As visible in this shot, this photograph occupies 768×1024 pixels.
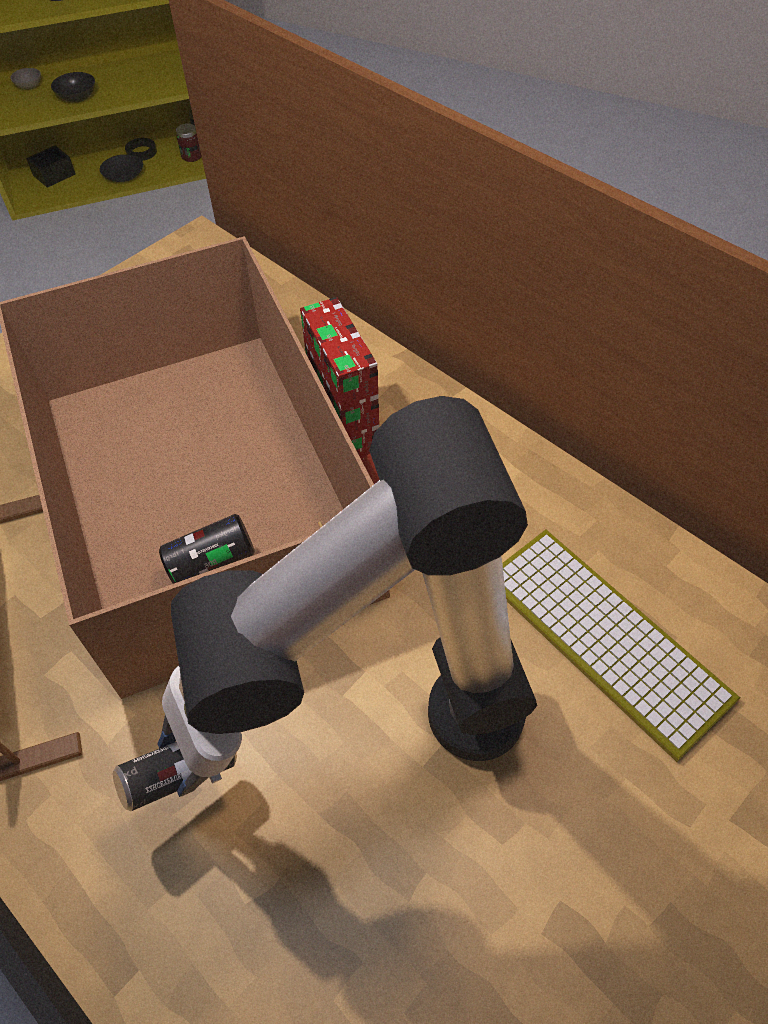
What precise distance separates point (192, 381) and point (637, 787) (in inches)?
38.40

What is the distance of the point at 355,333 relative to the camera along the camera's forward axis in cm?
123.1

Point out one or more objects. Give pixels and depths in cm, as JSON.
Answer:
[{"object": "can", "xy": [206, 549], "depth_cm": 116.9}]

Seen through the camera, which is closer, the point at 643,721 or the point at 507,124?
the point at 643,721

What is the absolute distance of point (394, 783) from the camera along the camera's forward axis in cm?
107.1

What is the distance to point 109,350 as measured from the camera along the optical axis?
56.13 inches

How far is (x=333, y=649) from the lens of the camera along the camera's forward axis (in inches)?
46.45

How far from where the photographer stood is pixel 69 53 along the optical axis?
2.765m

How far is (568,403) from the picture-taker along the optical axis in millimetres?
1356

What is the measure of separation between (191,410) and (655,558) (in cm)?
80.2

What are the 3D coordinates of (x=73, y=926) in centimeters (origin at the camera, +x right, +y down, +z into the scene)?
(-36.5, 48.8, 98.1)

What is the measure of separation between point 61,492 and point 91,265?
172.3cm

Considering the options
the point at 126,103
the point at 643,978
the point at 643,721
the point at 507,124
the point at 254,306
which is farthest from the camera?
the point at 507,124

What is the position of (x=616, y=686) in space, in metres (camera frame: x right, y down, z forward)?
(0.313, 0.235, 1.124)

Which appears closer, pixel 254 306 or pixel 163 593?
pixel 163 593

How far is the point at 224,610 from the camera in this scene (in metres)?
0.695

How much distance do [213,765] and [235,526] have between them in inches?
16.75

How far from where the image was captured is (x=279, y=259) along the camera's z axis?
1719mm
